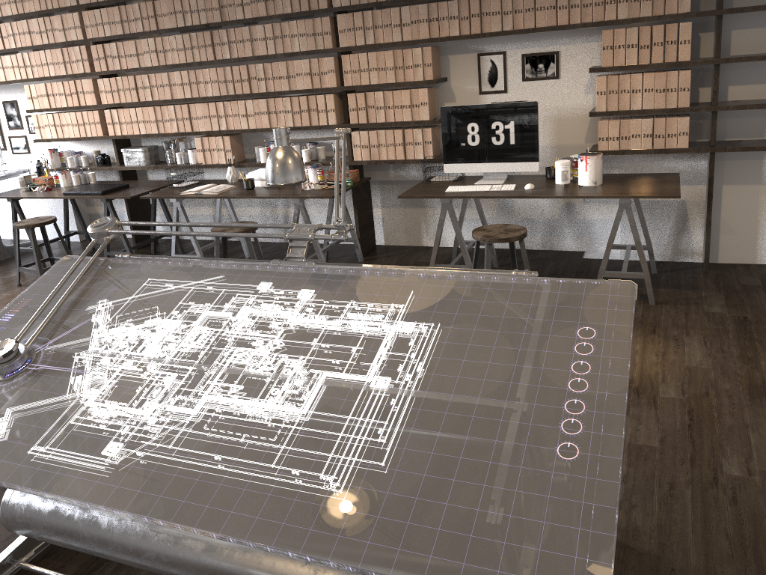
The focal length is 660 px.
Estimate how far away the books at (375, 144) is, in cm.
497.9
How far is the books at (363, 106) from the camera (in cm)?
492.9
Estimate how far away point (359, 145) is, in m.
5.00
